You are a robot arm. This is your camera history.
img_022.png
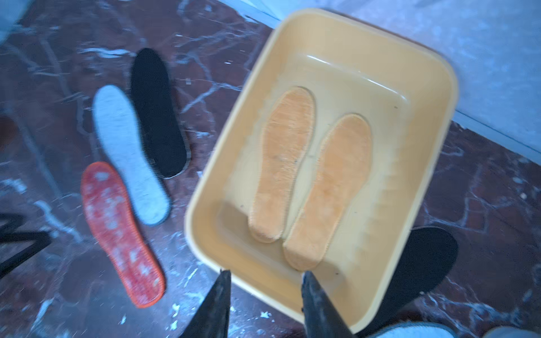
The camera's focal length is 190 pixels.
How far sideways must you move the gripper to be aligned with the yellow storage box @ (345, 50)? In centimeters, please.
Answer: Approximately 12.0 cm to the right.
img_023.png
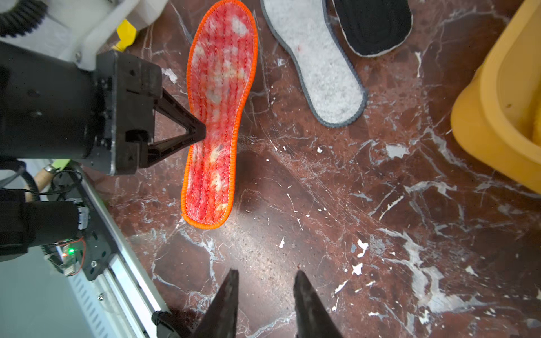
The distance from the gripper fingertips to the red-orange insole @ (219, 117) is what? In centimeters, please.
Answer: Around 16.5 cm to the red-orange insole @ (219, 117).
